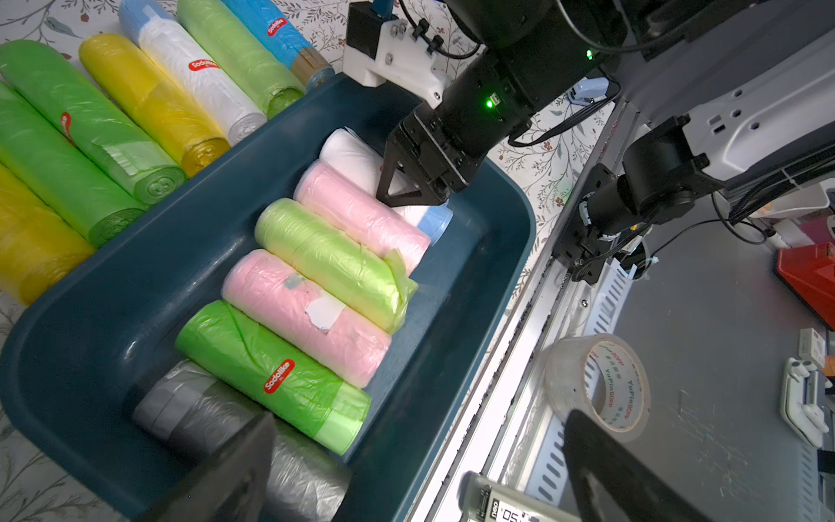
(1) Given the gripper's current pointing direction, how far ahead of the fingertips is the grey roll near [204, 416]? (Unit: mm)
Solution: 67
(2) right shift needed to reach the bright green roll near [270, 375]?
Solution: nope
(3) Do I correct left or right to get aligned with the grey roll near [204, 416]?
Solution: left
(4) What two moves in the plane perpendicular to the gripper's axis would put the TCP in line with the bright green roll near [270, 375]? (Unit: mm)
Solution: left: 106, down: 77
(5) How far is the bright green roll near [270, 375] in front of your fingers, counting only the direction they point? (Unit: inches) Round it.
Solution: 4
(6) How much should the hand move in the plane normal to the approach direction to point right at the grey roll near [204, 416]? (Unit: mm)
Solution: left: 142, down: 87
